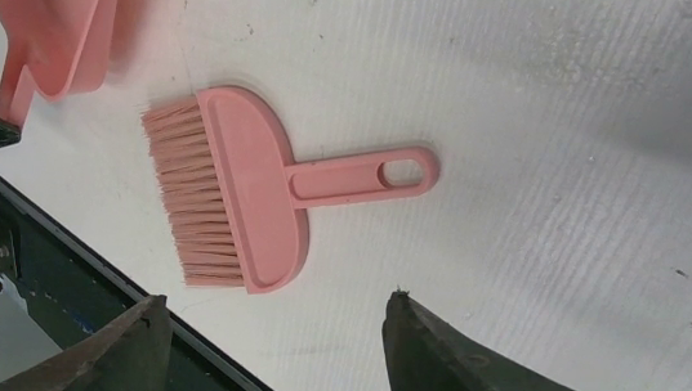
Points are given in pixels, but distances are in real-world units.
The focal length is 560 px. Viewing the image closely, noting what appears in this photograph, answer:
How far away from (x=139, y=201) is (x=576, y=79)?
29.2cm

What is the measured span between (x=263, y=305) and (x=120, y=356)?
24.3cm

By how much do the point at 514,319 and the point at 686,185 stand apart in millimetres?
81

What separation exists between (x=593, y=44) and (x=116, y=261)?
36.6cm

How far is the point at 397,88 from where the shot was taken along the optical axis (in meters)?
0.244

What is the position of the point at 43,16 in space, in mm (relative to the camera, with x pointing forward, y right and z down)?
(369, -208, -124)

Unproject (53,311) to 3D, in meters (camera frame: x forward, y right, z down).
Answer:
(0.534, -0.301, 0.119)

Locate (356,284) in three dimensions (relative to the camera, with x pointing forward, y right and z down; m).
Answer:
(0.285, 0.005, 0.046)

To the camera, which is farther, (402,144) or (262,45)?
(262,45)

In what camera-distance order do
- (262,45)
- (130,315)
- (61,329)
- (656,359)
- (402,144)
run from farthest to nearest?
(61,329) → (262,45) → (402,144) → (656,359) → (130,315)

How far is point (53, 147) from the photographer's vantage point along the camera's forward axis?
1.446ft

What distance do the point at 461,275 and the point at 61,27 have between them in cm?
31.1

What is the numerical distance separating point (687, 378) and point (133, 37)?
33.0 cm

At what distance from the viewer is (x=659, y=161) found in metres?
0.195

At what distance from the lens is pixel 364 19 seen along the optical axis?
24.5 centimetres

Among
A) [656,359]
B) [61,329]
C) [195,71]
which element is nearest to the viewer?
[656,359]

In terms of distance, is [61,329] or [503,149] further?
[61,329]

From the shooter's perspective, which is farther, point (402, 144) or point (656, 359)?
point (402, 144)

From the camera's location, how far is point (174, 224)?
363 mm

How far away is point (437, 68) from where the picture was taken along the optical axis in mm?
231

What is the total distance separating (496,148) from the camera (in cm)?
22.5

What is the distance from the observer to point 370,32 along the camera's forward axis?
0.803 ft

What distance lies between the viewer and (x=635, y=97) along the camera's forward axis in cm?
19.5
